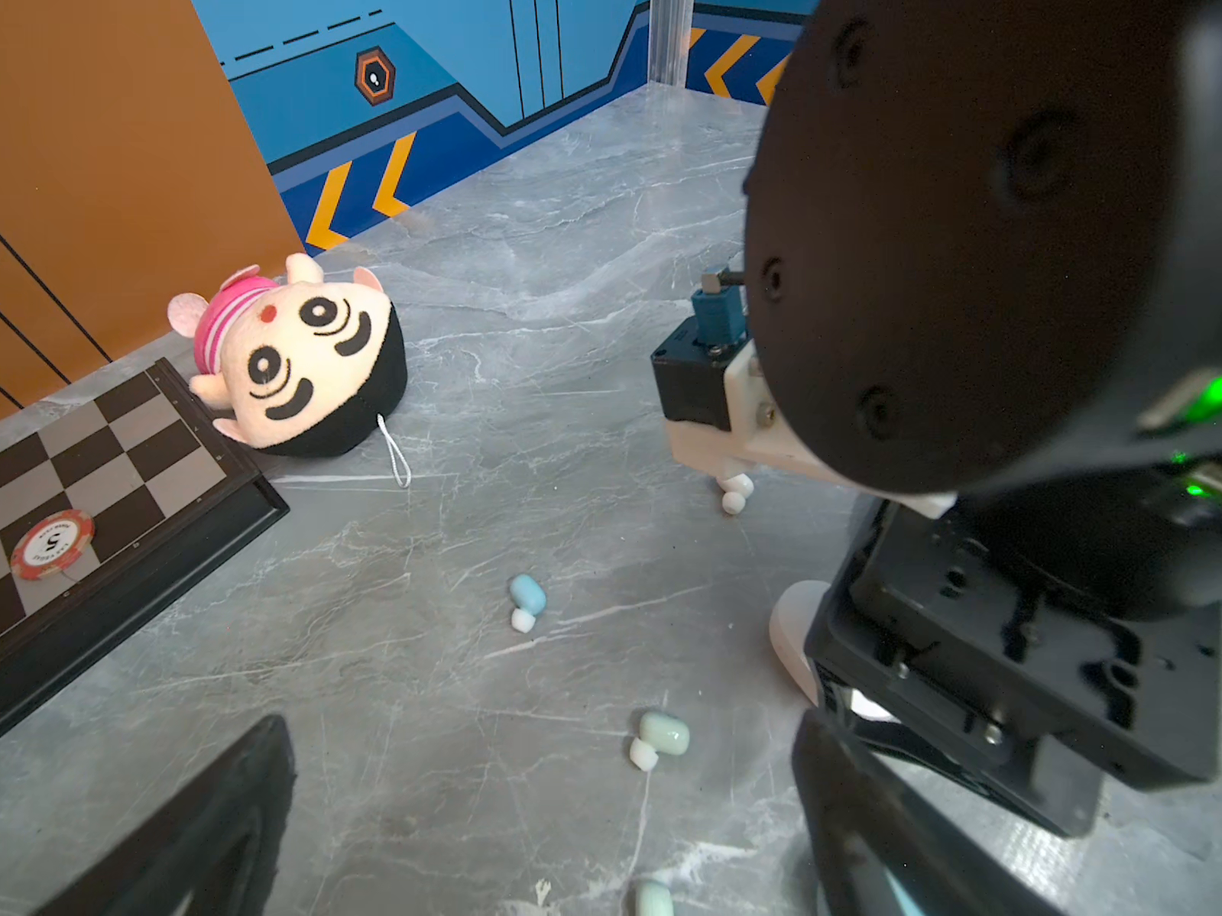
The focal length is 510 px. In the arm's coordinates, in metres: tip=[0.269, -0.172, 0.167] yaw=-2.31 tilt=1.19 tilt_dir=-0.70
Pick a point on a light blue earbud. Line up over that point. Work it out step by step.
Light blue earbud: pixel (525, 593)
Spot straight below the gripper: (575, 851)
Error right in the picture: about -0.021 m
Error up in the picture: about 0.100 m
Picture right, in the arm's axes = (cos(yaw), sin(yaw)) = (cos(-2.31), sin(-2.31)) = (-0.674, -0.739)
Picture up, in the arm's axes = (-sin(yaw), cos(yaw)) = (0.739, -0.674)
Move = error right * picture right + error up * picture up = -0.021 * (-0.674, -0.739) + 0.100 * (0.739, -0.674) = (0.088, -0.052) m
Goal = tip + move = (0.269, -0.172) + (0.088, -0.052) = (0.357, -0.224) m
Length of the move = sqrt(0.088^2 + (-0.052)^2) = 0.102 m
Already lined up (within 0.02 m)? 0.102 >= 0.02, so no
